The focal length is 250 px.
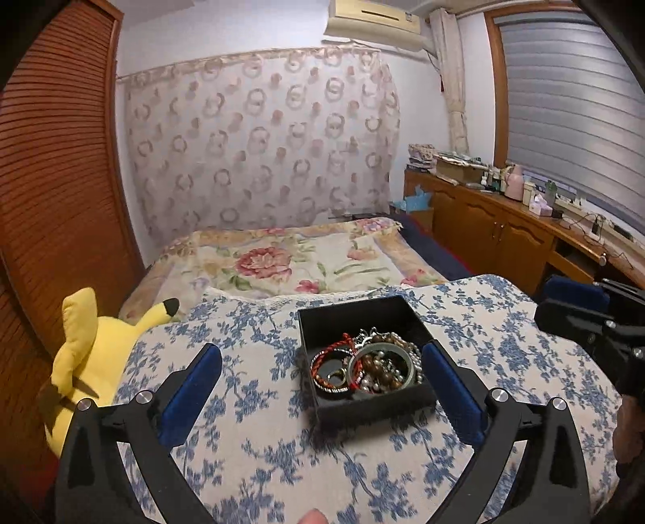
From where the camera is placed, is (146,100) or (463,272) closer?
(463,272)

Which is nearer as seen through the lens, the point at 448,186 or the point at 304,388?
the point at 304,388

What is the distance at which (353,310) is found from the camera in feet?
0.950

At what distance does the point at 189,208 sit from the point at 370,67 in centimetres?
197.0

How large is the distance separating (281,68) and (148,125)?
1152mm

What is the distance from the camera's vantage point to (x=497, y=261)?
1.275 metres

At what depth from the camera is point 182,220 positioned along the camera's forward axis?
1830 millimetres

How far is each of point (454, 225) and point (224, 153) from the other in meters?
1.834

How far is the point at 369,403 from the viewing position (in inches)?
7.15

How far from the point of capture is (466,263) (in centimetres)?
155.7

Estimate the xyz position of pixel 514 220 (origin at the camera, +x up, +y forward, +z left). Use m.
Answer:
(0.314, 1.092, -1.118)

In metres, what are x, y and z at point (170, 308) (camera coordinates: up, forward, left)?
(-0.092, 0.565, 0.402)

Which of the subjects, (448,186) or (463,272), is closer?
(463,272)

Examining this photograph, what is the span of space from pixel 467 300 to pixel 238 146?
1903 millimetres

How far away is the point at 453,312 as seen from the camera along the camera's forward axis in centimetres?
34.6

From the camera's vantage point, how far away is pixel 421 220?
180.7cm

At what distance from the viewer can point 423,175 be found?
6.131 ft

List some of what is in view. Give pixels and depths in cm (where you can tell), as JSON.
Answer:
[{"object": "floral bedspread", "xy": [290, 261], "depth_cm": 109.5}, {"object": "wooden cabinet", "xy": [504, 230], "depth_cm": 117.8}, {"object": "black open box", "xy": [398, 403], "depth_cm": 19.4}, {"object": "blue-flowered cloth", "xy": [282, 455], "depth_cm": 18.1}, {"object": "yellow plush toy", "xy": [92, 347]}]
